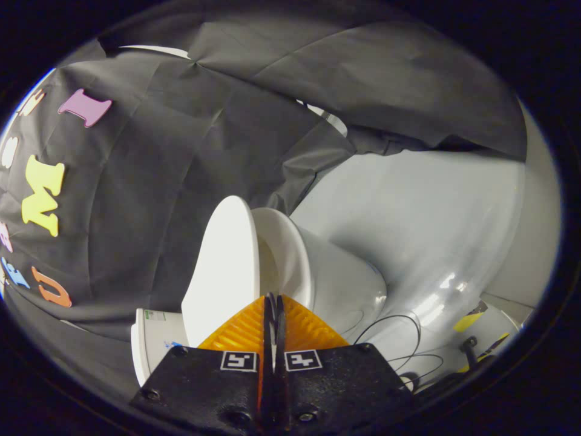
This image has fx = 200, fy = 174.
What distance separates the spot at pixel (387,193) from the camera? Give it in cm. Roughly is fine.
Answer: roughly 67 centimetres
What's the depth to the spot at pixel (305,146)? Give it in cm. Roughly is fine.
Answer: roughly 92 centimetres
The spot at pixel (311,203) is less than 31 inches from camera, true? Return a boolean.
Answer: false
